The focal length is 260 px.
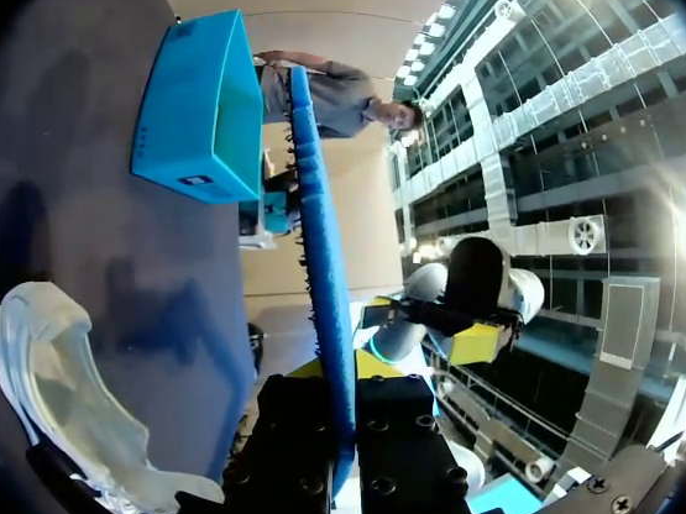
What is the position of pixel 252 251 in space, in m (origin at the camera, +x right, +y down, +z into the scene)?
(-0.826, -0.048, 2.299)

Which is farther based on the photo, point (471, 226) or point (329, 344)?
point (471, 226)

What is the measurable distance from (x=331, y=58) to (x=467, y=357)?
235.8 centimetres

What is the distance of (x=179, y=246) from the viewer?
0.450m

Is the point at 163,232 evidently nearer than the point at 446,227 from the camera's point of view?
Yes

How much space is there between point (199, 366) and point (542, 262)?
5.419m

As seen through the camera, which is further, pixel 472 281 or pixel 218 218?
pixel 218 218

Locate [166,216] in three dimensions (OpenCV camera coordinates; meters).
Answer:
(-0.322, -0.070, 0.393)

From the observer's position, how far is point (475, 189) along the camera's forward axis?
5.179 meters

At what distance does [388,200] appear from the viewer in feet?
8.433

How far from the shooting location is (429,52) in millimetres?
4721

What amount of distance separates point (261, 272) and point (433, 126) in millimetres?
6153

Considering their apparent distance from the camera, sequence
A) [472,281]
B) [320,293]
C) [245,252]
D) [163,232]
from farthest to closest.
[245,252], [163,232], [472,281], [320,293]

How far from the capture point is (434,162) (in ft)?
20.351

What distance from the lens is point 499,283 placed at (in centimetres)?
22.8

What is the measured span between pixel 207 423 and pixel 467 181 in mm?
6283

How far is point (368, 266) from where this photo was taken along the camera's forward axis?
7.972 feet

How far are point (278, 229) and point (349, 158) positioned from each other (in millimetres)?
1198

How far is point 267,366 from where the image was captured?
2080mm

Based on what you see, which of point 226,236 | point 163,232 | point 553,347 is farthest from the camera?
point 553,347

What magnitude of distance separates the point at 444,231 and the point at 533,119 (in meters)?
3.772

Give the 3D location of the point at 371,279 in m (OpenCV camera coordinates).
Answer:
(0.263, 0.213, 2.417)

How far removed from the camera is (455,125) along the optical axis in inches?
209.00
